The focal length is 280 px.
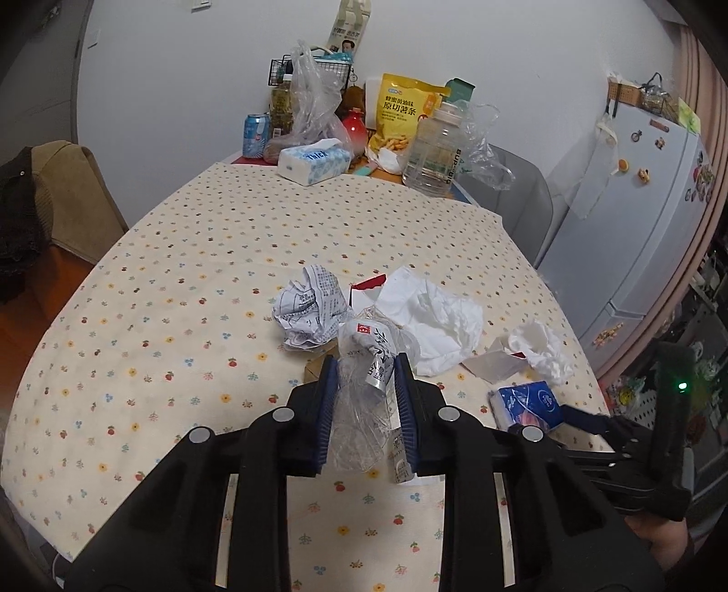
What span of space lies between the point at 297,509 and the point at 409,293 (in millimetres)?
228

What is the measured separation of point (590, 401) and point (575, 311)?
1061mm

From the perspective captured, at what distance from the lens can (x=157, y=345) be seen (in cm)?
19.2

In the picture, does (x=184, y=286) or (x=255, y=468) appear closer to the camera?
(x=255, y=468)

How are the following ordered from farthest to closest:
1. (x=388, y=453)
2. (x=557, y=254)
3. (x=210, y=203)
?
(x=557, y=254) > (x=210, y=203) > (x=388, y=453)

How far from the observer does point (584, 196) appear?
3.028 feet

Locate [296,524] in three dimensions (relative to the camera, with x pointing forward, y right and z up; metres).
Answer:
(0.125, -0.041, -0.144)

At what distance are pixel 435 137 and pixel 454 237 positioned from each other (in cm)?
25.5

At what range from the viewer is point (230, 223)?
358 millimetres

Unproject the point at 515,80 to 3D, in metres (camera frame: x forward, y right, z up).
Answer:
(0.749, 0.604, 0.842)

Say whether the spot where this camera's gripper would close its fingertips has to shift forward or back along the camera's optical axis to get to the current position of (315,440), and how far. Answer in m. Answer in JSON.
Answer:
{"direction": "back", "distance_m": 0.061}

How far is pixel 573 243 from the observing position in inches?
41.73

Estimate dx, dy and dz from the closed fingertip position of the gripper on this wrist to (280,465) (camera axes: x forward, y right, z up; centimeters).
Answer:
(-7.3, -2.0, -0.8)

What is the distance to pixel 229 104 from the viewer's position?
80.9cm

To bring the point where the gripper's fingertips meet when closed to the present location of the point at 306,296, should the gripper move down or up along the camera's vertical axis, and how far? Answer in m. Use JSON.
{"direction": "up", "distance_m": 0.031}

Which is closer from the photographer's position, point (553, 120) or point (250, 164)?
point (250, 164)

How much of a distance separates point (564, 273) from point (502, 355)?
1259 millimetres

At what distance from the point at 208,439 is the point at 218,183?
524 mm

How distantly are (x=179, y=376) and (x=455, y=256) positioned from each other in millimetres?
393

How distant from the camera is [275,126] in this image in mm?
678

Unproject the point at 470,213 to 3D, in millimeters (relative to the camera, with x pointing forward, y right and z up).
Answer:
(597, 246, 182)

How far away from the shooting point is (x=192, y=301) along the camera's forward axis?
23.9cm

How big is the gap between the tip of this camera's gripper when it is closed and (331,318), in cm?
7.9

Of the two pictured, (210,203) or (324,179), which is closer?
(210,203)

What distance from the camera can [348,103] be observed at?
78.3 centimetres

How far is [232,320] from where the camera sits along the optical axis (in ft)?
0.78

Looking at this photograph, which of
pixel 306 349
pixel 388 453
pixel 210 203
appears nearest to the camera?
pixel 388 453
